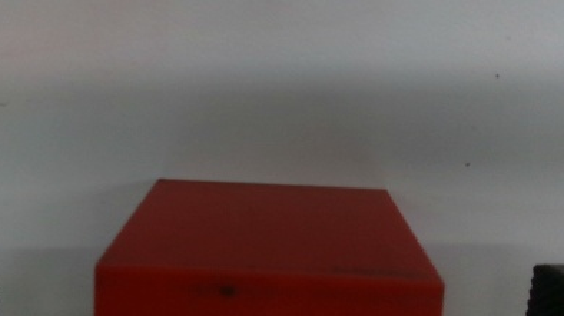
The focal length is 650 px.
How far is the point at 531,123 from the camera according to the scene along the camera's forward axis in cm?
14.6

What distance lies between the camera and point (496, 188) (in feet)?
0.49

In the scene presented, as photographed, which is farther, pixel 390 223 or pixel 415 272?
pixel 390 223

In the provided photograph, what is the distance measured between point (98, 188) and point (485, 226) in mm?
90

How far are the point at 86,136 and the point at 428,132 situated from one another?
77 mm

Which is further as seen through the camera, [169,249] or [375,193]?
[375,193]

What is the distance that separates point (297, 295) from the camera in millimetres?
103

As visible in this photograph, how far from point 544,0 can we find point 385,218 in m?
0.06

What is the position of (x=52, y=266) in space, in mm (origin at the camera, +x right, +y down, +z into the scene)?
(-55, 26, 154)

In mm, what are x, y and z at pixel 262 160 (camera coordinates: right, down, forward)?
(-4, 1, 148)

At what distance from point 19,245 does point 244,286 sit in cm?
7.5

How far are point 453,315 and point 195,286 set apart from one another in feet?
0.26

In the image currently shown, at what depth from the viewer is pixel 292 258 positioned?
10.9 cm

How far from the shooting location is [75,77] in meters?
0.14

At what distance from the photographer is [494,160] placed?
0.15 metres

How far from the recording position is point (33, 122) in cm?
14.5

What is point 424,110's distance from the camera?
14.5 cm

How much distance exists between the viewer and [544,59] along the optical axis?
0.466ft

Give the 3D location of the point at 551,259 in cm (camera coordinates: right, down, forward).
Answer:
(6.2, 2.3, 15.4)

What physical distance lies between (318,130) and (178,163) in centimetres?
3.3

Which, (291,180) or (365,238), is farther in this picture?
(291,180)
